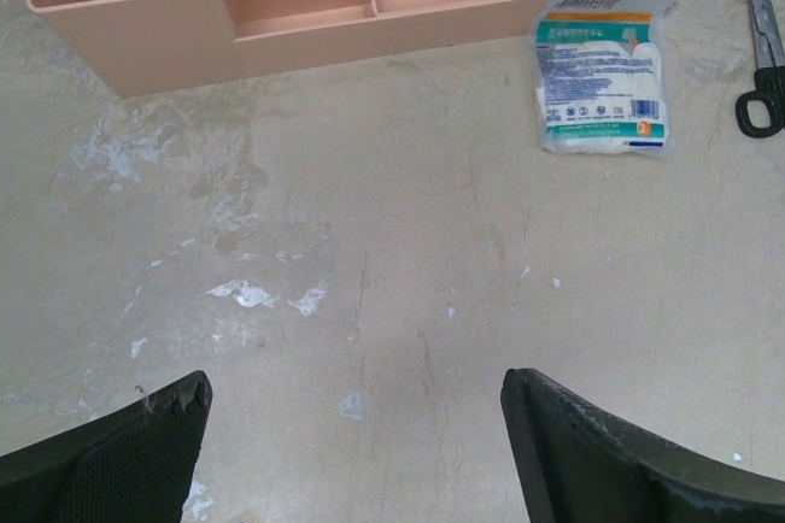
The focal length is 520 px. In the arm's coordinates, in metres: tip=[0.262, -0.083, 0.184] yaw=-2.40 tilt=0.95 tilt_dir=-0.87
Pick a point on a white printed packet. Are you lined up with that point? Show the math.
White printed packet: at (597, 41)
Going straight down, the gripper lands at: (359, 366)
Gap right in the picture ≈ 0.152 m
Gap up in the picture ≈ 0.212 m
Picture right, in the arm's axes = (cos(yaw), sin(yaw)) = (cos(-2.40), sin(-2.40)) = (-0.737, -0.675)
Picture up, in the arm's axes = (-sin(yaw), cos(yaw)) = (0.675, -0.737)
Move = gap right * picture right + gap up * picture up = 0.152 * (-0.737, -0.675) + 0.212 * (0.675, -0.737) = (0.031, -0.259) m
Target = tip + move = (0.262, -0.083) + (0.031, -0.259) = (0.293, -0.342) m
Distance to move = sqrt(0.031^2 + (-0.259)^2) = 0.261 m
Lined up (within 0.02 m)? 0.261 >= 0.02, so no
